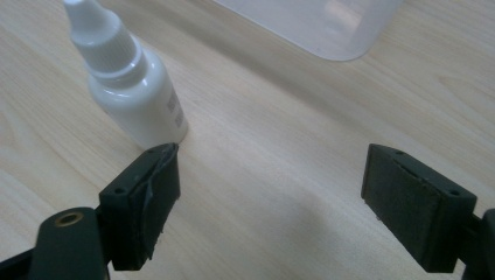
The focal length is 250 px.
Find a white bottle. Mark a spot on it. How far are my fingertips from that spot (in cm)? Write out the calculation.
Where the fingertips would meet: at (267, 154), depth ~ 11.2 cm
White bottle: at (131, 88), depth ~ 9.2 cm
Ahead = object depth - fingertip depth = 9.2 - 11.2 = -2.0 cm
Right of the fingertips ~ -5.1 cm
Down from the fingertips ~ -2.5 cm
Straight-line distance = sqrt(ahead**2 + right**2 + down**2) = sqrt((-2.0)**2 + (-5.1)**2 + (-2.5)**2) = 6.0 cm
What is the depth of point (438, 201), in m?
0.06
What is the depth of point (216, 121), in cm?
14.8
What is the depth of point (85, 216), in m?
0.06
